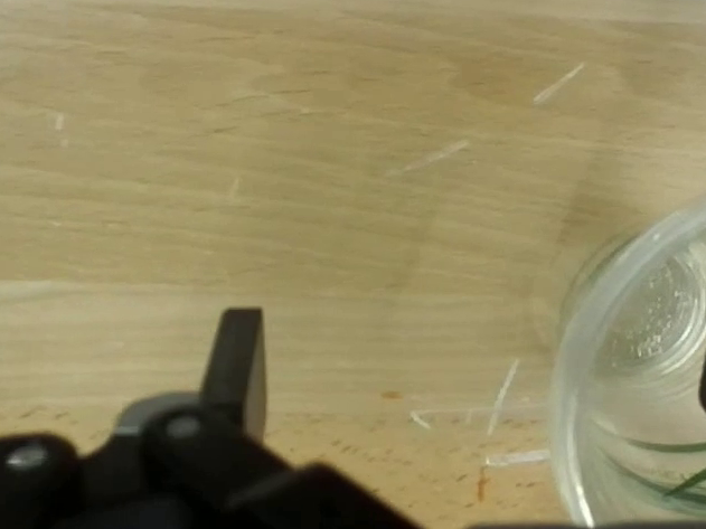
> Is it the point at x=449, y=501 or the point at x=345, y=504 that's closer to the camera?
the point at x=345, y=504
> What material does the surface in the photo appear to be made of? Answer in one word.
Wood
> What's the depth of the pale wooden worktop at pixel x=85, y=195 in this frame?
Close to 26.0 cm.
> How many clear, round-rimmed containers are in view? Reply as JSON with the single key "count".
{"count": 1}
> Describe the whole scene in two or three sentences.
A pale wooden surface with visible grain and several whitish scratch-like marks fills most of the view. A clear, see-through container is partly visible at the right edge, with some thin green shapes showing in its lower part. Black parts of a gripper reach in from the lower left.
